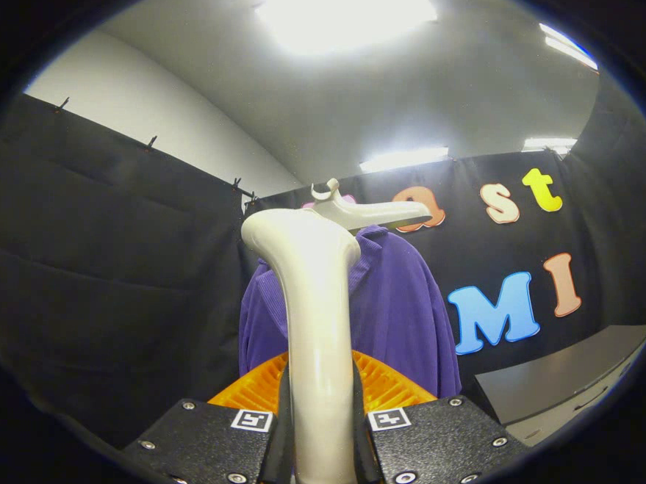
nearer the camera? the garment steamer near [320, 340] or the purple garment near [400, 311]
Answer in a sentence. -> Comparing how far the garment steamer near [320, 340] and the purple garment near [400, 311] are from the camera, the nearer is the garment steamer.
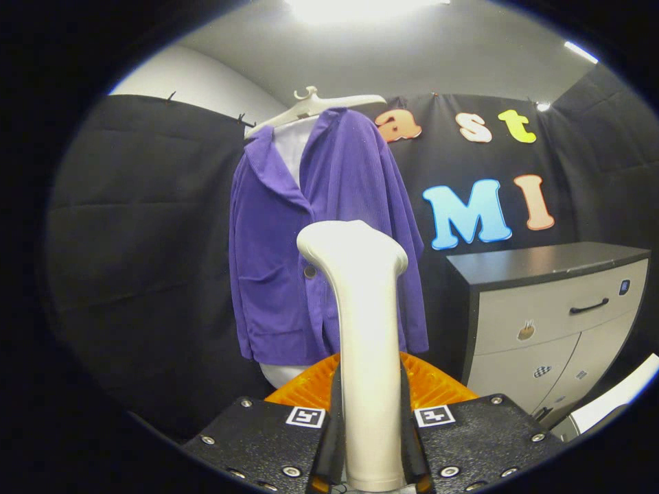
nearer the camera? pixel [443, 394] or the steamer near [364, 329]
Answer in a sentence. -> Comparing how far pixel [443, 394] and the steamer near [364, 329] are from the camera, the nearer is pixel [443, 394].
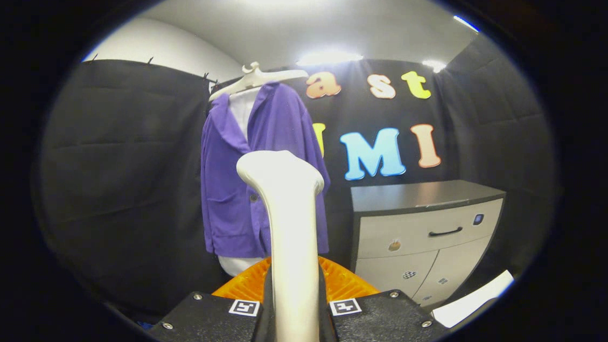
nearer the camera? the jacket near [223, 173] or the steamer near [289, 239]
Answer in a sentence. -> Comparing how far the jacket near [223, 173] and the steamer near [289, 239] are from the camera, the nearer is the steamer.
